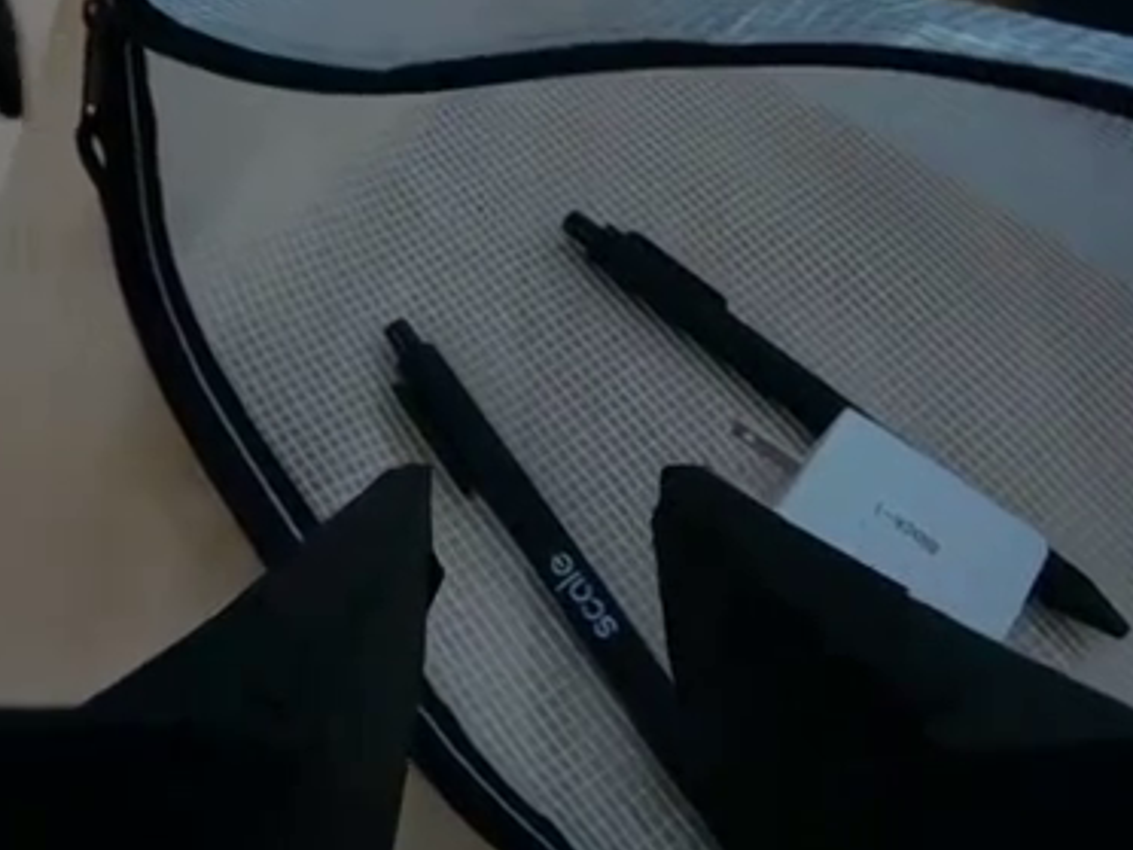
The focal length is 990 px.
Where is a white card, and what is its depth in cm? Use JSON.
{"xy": [878, 501], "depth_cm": 20.8}
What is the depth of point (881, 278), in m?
0.247
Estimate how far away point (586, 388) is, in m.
0.229
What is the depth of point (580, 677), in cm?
19.7
